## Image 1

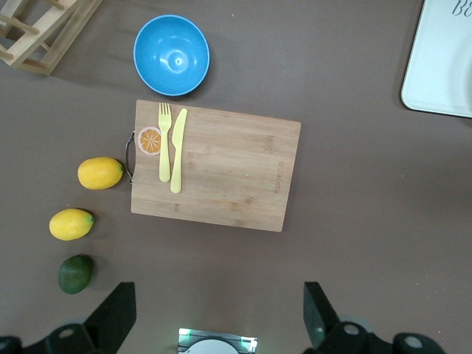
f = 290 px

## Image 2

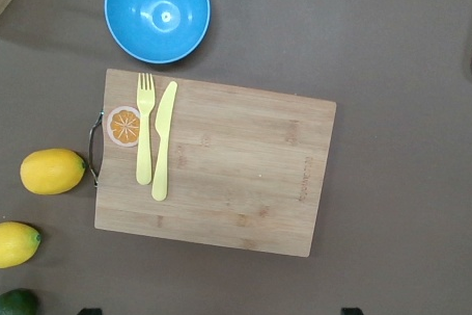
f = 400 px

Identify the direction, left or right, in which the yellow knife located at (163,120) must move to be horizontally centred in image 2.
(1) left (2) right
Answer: 2
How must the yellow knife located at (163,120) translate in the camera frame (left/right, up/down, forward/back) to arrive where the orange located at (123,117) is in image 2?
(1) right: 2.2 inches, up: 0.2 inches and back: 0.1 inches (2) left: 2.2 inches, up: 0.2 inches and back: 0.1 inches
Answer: 2
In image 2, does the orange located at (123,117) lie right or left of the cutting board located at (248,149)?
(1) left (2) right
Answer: 1
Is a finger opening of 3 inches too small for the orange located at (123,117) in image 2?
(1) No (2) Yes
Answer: 1
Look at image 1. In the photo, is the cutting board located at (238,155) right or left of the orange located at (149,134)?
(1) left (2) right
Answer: 2
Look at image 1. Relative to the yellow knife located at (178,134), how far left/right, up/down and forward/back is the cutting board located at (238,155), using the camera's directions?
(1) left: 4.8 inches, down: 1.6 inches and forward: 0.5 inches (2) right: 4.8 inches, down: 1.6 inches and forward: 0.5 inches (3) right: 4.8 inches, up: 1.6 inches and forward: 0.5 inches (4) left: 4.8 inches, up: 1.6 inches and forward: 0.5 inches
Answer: 2
